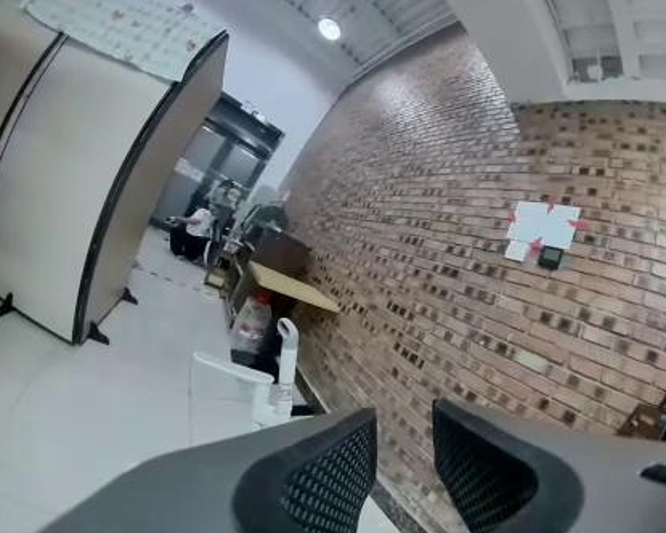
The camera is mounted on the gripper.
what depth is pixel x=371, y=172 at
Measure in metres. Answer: 2.25
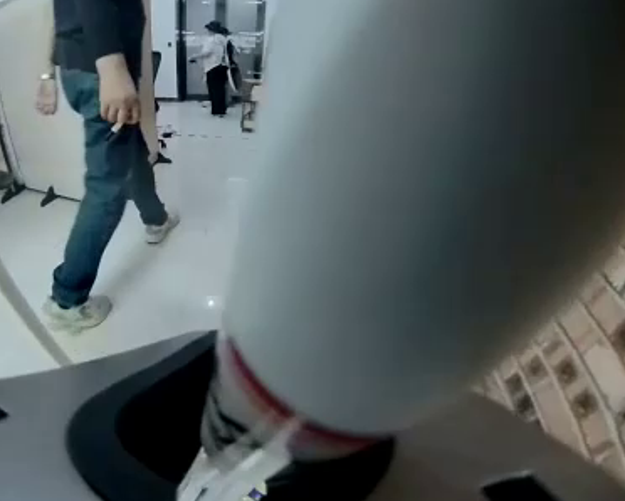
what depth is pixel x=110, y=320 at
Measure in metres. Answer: 0.75
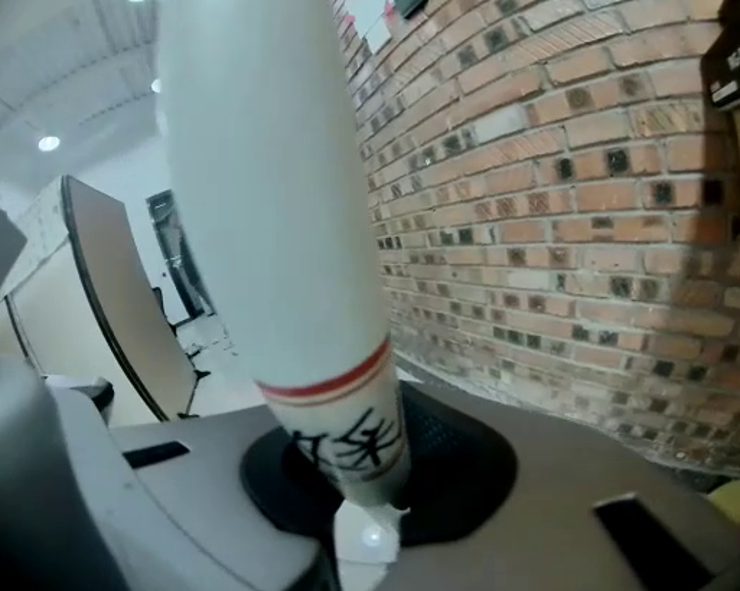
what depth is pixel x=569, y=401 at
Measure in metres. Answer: 0.45
